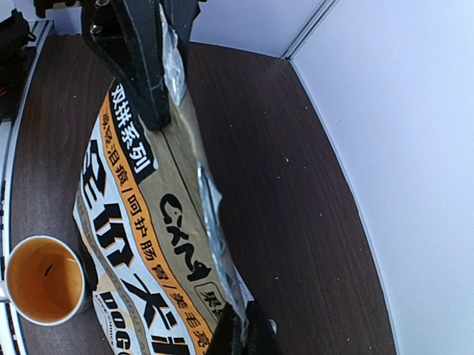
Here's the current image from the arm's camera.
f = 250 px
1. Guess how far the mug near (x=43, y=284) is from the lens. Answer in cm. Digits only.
23.9
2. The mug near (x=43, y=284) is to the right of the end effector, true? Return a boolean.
False
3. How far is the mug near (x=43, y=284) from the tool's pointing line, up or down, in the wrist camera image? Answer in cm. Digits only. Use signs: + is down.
+14.0
